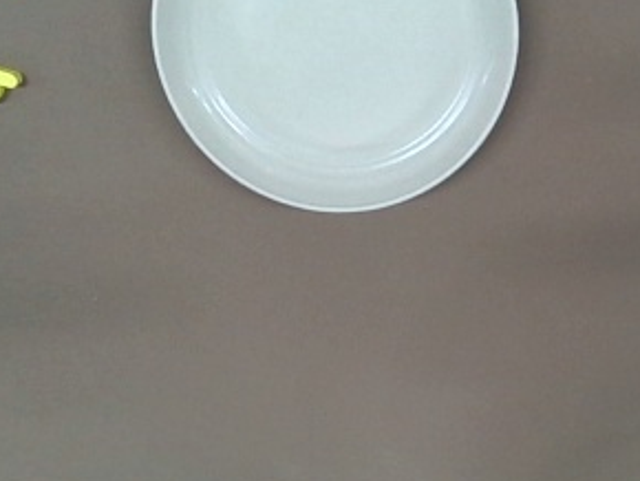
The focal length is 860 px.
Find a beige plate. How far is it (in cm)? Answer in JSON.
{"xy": [338, 29], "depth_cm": 48.3}
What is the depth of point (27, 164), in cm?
51.3
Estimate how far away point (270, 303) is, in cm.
55.1
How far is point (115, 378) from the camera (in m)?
0.570
